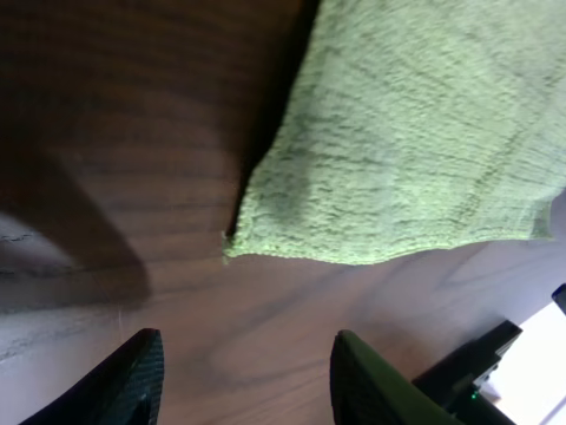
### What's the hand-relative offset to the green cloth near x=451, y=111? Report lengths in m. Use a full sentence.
For the tool tip to get to the green cloth near x=451, y=111, move it 0.075 metres right, 0.045 metres up and 0.067 metres forward.

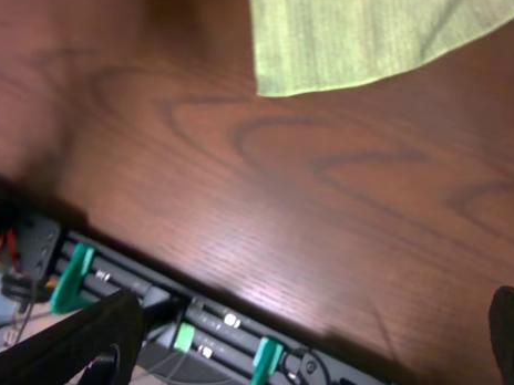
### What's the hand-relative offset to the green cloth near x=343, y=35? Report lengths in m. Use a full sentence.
For the tool tip to get to the green cloth near x=343, y=35, move it 0.033 metres right, 0.057 metres up and 0.330 metres forward.

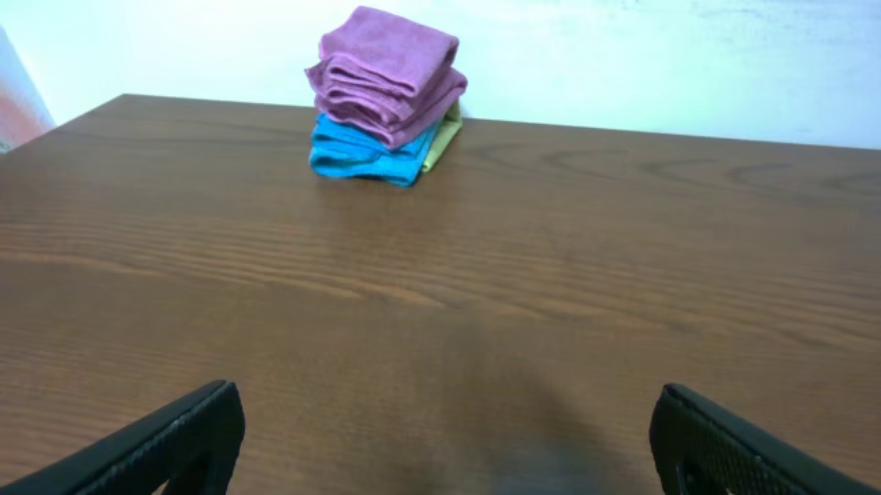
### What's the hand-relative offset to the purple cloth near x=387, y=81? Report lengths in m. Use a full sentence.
For the tool tip to get to the purple cloth near x=387, y=81, move it 0.051 metres left, 0.030 metres up and 0.358 metres forward.

